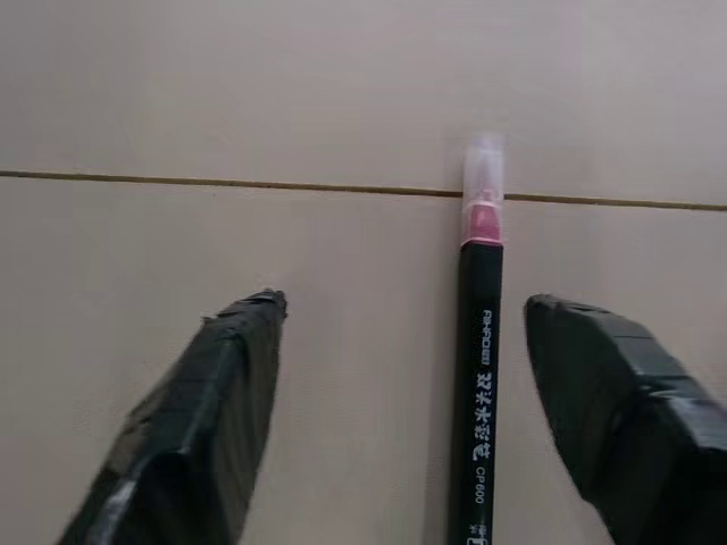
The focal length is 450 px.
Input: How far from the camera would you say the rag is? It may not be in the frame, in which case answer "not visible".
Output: not visible
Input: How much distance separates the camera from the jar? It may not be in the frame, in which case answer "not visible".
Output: not visible
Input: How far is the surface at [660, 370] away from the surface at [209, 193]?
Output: approx. 13.4 centimetres
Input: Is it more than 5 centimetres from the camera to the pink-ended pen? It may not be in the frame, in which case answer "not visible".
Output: yep
